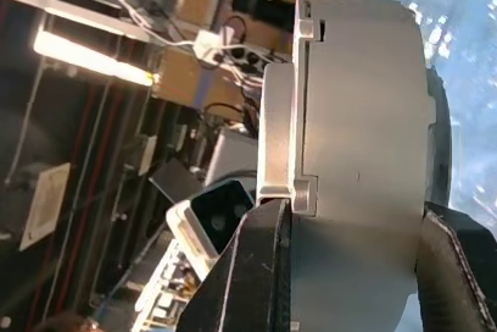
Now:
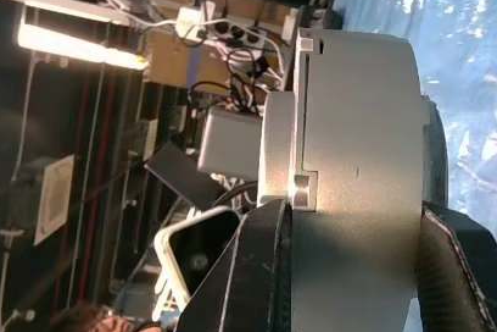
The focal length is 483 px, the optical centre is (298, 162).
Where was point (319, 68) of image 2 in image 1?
moved
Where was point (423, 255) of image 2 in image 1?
on the gripper
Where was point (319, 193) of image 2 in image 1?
moved
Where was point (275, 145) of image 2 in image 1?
moved
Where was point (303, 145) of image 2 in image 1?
moved
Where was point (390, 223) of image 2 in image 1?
moved
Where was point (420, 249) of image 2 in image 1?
on the gripper
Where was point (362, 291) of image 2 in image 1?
moved
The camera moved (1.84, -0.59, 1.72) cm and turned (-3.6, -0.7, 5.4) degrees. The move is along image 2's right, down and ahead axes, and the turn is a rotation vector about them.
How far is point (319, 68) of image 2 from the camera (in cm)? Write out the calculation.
In image 1: it moved, so can't triangulate
Depth ≈ 10.5 cm
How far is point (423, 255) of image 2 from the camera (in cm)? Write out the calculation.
In image 1: it moves with the camera, so can't triangulate
Depth ≈ 9.1 cm
